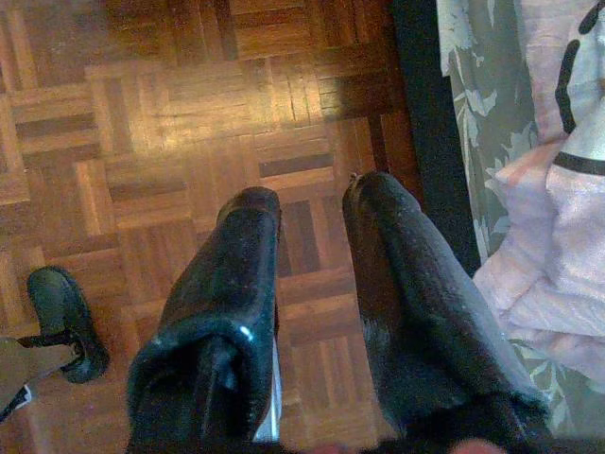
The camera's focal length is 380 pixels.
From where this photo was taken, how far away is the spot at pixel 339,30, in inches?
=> Close to 26.9 in.
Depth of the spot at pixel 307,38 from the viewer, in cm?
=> Roughly 67.5 cm from the viewpoint.
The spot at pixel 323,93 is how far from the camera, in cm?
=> Looks like 68.4 cm.
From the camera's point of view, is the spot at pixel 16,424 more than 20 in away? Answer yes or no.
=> yes
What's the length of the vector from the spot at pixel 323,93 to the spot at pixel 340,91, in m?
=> It comes to 0.032 m.
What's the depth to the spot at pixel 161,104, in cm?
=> Close to 65.2 cm.
